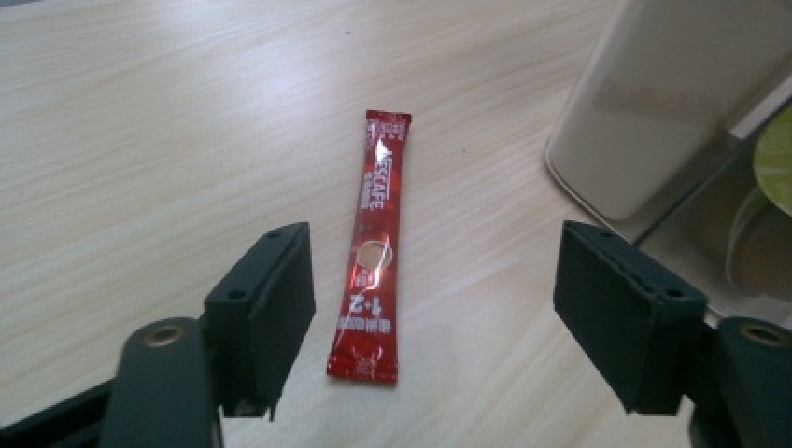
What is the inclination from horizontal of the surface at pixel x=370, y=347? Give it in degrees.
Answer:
8
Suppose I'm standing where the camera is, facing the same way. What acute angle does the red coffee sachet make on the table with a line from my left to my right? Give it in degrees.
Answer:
87
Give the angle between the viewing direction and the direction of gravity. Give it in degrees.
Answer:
36
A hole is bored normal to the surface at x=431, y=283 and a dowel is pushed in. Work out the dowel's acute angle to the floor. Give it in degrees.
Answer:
90
